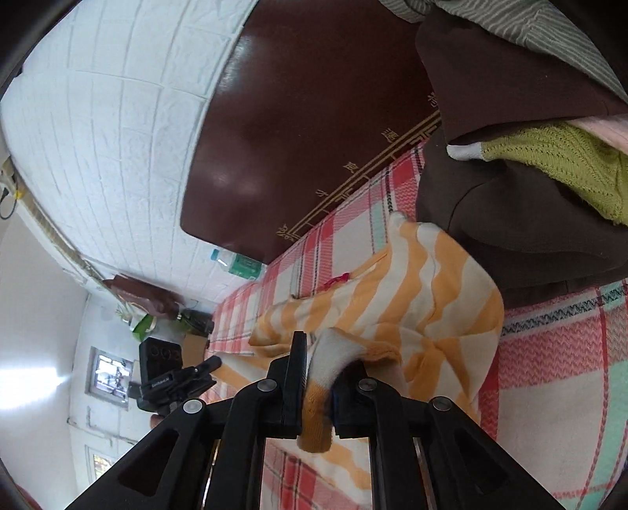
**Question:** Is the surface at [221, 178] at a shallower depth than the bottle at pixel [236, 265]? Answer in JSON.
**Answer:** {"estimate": true}

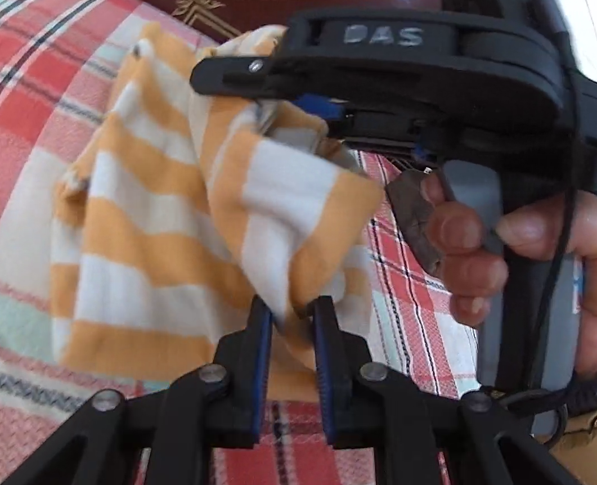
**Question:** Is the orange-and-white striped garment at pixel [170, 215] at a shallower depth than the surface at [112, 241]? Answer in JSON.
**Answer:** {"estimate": false}

